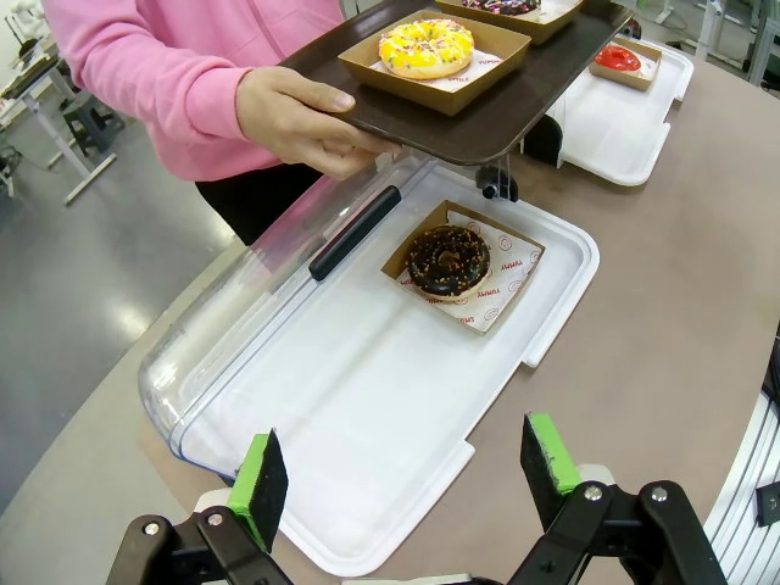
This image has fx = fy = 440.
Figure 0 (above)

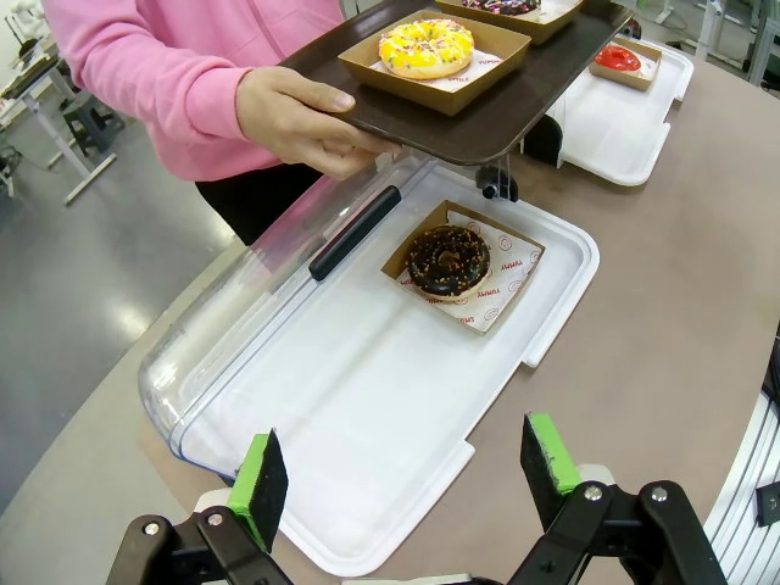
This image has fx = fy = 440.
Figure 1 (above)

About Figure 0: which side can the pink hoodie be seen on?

Left

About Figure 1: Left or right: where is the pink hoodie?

Left

